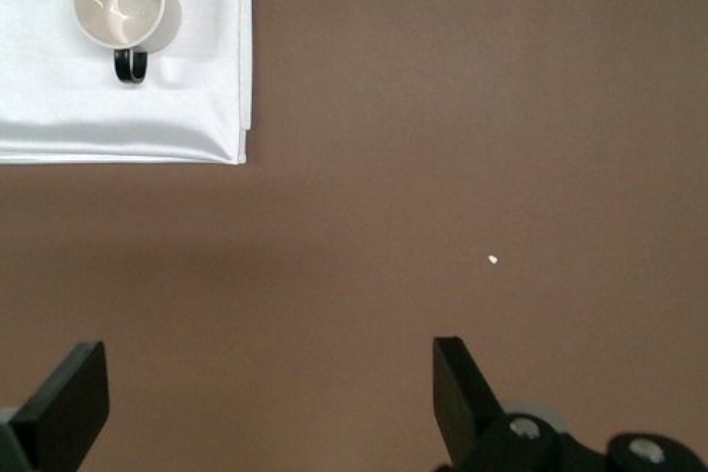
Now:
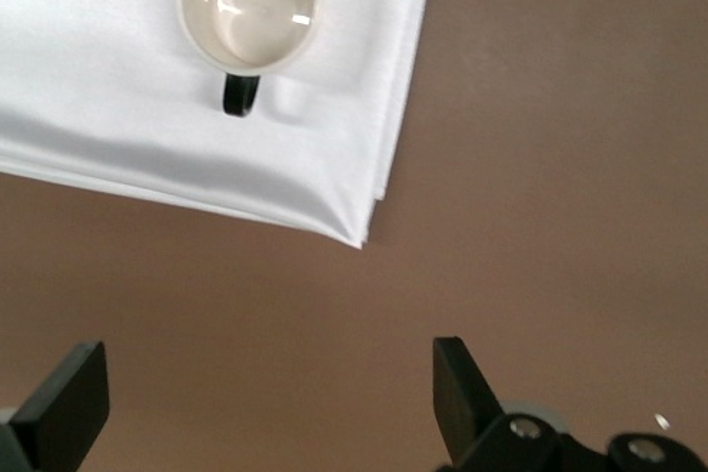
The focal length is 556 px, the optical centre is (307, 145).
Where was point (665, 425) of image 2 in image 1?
[495, 261]
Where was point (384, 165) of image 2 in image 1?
[246, 105]
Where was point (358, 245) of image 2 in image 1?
[236, 162]
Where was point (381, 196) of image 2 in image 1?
[248, 127]
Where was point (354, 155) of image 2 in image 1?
[222, 101]
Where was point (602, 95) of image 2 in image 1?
[387, 27]
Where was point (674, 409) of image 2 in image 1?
[495, 246]
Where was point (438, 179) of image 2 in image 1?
[287, 108]
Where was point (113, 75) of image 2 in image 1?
[45, 77]
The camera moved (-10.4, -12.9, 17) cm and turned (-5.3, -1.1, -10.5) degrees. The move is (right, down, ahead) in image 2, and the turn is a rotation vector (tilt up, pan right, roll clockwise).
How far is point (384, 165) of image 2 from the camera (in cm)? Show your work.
Match in image 1: (246, 105)
Lens distortion: small
Without the rotation = (246, 105) rotated by (5.3, 1.1, 10.5) degrees = (269, 44)
Disparity in y = 44 - 165 = -121 px
Pixels from centre = 44 - 145 = -101 px
Depth = (focal length * move down - pixels from centre * move ahead) / disparity = (556 * (-12.9) - (-101) * 17) / (-121) = (-7172.4 - (-1717)) / (-121) = -5455.4 / (-121) = 45.1 cm
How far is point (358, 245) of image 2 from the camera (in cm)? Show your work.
Match in image 1: (236, 162)
Lens distortion: small
Without the rotation = (236, 162) rotated by (5.3, 1.1, 10.5) degrees = (249, 99)
Disparity in y = 99 - 245 = -146 px
Pixels from centre = 99 - 145 = -46 px
Depth = (focal length * move down - pixels from centre * move ahead) / disparity = (556 * (-12.9) - (-46) * 17) / (-146) = (-7172.4 - (-782)) / (-146) = -6390.4 / (-146) = 43.8 cm
